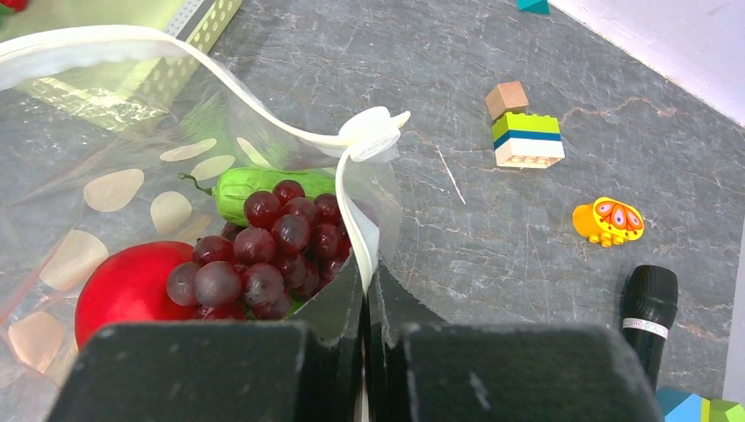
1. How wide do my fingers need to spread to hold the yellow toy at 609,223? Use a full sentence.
From the image, the width of the yellow toy at 609,223 is estimated at 0.066 m.
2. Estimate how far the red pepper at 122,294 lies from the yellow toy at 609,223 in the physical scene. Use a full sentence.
A straight line from the yellow toy at 609,223 to the red pepper at 122,294 would be 0.426 m long.
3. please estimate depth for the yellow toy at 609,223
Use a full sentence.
The yellow toy at 609,223 lies at roughly 0.394 m from the camera.
